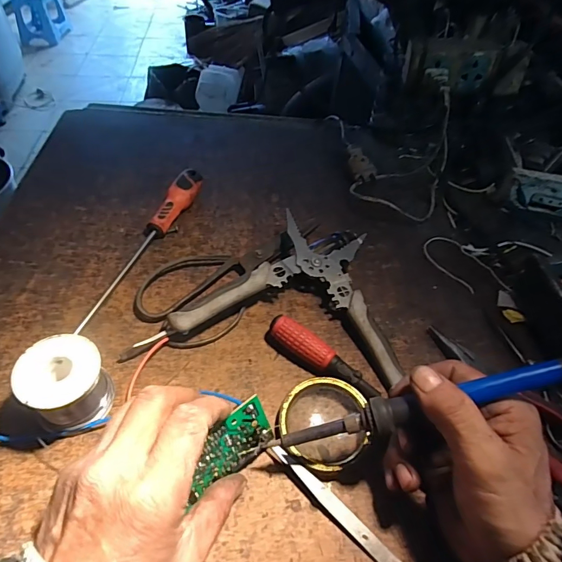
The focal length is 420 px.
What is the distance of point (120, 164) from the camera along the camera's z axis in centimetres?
50.0

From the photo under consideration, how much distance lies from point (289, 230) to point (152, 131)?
28.1 cm

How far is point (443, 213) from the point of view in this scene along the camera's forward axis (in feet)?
1.655

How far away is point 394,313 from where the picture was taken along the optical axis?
395mm

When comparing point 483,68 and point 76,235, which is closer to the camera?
point 76,235

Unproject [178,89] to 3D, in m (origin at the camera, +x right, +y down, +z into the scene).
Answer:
(-0.538, -1.008, 2.192)

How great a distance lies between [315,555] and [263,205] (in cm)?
34.1

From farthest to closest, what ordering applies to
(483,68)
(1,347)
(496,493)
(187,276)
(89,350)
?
(483,68), (187,276), (1,347), (89,350), (496,493)

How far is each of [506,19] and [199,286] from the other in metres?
0.512

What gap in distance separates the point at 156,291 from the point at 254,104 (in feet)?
6.151

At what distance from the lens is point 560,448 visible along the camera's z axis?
1.069 feet

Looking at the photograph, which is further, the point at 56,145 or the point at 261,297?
the point at 56,145

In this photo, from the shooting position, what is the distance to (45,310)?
14.14 inches

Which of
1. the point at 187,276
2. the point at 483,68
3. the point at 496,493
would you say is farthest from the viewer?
the point at 483,68

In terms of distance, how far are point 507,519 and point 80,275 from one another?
14.53 inches

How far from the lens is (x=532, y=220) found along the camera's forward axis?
51.8 cm

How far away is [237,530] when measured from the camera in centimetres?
26.8

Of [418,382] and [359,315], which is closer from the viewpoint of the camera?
[418,382]

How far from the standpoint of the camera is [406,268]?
0.440 metres

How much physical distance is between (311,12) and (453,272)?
2100mm

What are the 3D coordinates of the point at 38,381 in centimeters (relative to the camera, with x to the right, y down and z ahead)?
(-15.6, 6.4, 26.9)

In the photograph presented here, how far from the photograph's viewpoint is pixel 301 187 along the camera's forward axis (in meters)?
0.512

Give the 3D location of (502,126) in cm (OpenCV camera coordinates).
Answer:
(32.3, -22.6, 60.9)
